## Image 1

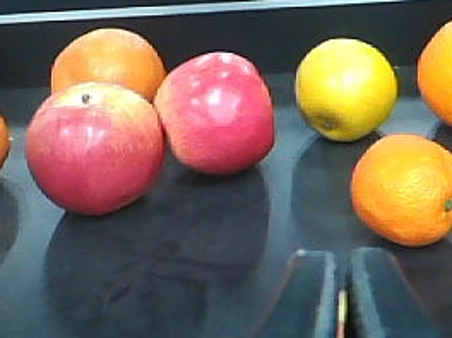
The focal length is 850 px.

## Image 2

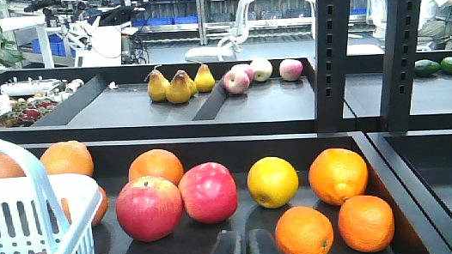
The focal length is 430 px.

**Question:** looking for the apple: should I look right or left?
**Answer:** Left.

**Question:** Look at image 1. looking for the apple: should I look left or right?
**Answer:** Left.

